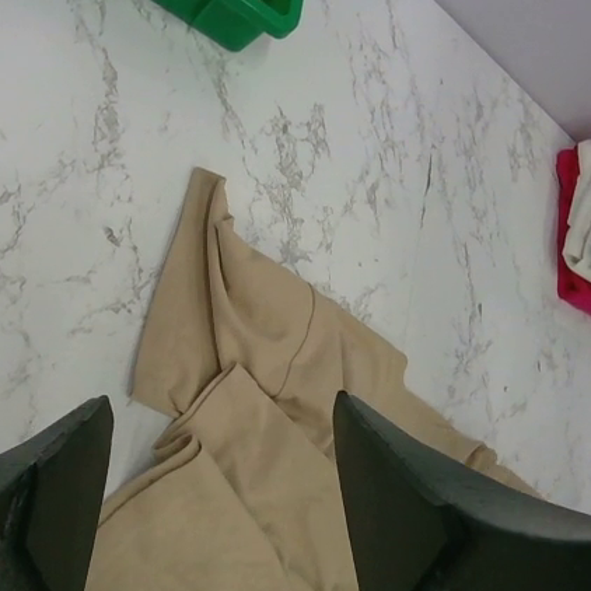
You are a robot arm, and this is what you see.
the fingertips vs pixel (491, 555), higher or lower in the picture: higher
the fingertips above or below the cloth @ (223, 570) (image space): above
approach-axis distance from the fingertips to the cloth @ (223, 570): 0.039 m
